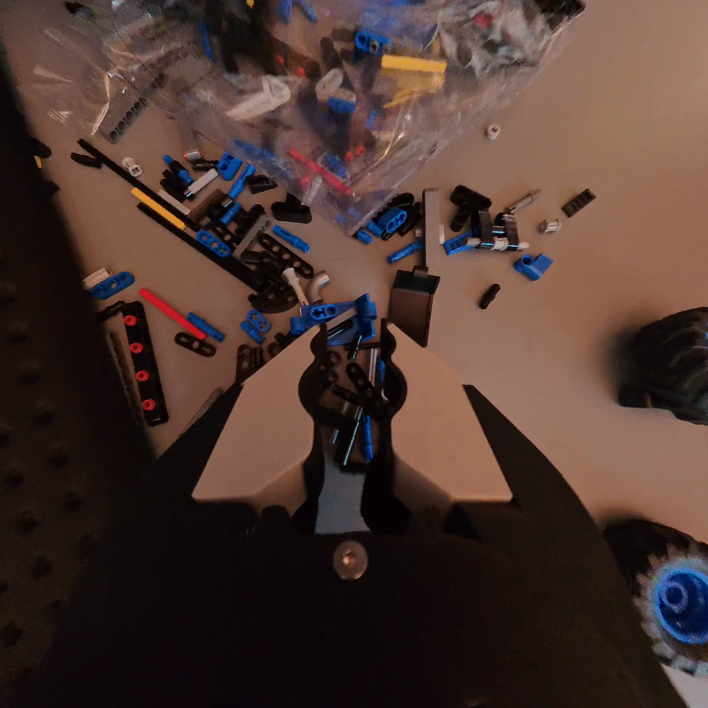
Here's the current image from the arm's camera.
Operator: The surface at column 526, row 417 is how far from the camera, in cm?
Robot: 16.5 centimetres.
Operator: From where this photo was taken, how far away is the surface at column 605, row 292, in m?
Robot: The camera is 0.174 metres from the surface at column 605, row 292.
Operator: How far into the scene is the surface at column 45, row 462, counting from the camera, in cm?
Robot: 14.1 centimetres or so.
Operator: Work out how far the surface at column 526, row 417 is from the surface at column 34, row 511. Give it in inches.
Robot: They're about 9.8 inches apart.
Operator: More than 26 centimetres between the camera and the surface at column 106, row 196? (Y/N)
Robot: N
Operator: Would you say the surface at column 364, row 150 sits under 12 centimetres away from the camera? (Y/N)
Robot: N
